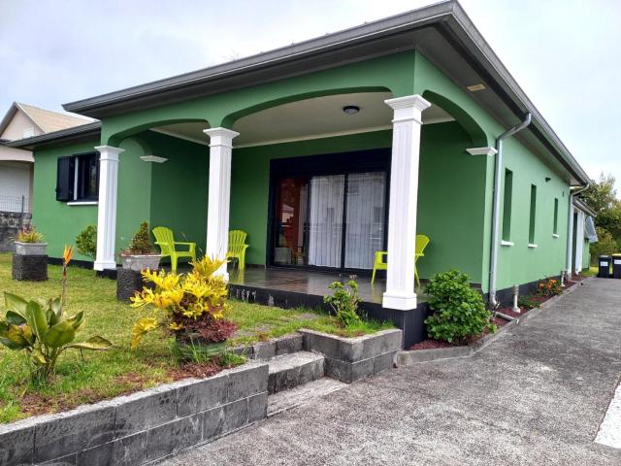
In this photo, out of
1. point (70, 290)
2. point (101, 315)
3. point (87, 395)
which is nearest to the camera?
point (87, 395)

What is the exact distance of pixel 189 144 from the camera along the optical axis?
352 inches

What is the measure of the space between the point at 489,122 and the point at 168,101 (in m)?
4.63

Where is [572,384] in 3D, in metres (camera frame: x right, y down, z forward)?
(2.39, 1.39, 4.09)

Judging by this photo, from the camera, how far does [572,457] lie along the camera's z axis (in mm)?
2717

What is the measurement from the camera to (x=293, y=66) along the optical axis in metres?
5.17

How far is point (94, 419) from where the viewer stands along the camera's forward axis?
2.15m

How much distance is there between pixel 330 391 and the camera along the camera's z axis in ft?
12.1

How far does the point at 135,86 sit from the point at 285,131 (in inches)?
103

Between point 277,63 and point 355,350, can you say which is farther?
point 277,63

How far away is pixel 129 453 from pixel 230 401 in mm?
666

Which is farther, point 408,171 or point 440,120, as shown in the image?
point 440,120

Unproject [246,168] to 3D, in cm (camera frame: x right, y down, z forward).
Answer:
(-131, -133, 923)

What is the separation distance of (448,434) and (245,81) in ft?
15.0

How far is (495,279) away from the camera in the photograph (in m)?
6.60

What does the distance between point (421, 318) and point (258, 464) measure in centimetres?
282

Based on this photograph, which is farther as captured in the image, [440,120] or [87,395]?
[440,120]

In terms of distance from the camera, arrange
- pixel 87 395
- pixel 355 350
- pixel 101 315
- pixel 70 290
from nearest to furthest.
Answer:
pixel 87 395 → pixel 355 350 → pixel 101 315 → pixel 70 290

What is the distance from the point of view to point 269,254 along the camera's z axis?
29.0ft

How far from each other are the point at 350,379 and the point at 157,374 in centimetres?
176

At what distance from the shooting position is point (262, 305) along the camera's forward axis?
222 inches

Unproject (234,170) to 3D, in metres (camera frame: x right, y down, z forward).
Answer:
(-1.61, -1.32, 9.44)

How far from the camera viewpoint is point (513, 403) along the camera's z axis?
141 inches
